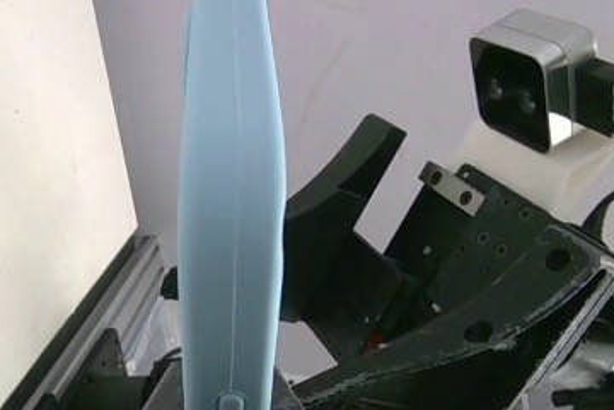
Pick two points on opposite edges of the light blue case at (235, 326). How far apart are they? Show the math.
Real size ≈ 1.2 cm
Edge pixels: (181, 326), (277, 326)
Size in the image = 277 - 181 = 96 px
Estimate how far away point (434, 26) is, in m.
0.686
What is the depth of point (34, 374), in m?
0.525
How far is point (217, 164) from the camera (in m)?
0.075
